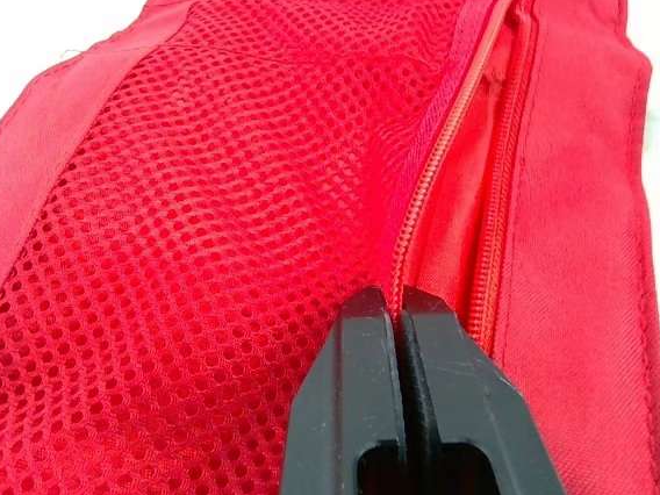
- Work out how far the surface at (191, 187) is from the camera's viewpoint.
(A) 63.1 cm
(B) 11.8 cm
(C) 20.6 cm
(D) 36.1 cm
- B
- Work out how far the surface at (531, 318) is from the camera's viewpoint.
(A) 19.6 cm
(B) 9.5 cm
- B
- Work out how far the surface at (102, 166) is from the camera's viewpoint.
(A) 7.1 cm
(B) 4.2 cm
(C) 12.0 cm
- C
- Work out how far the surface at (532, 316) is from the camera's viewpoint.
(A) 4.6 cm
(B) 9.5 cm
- B
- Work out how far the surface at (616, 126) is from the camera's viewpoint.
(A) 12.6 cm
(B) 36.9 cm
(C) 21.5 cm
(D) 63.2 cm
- A
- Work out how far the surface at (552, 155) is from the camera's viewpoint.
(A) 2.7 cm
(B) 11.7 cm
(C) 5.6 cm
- B
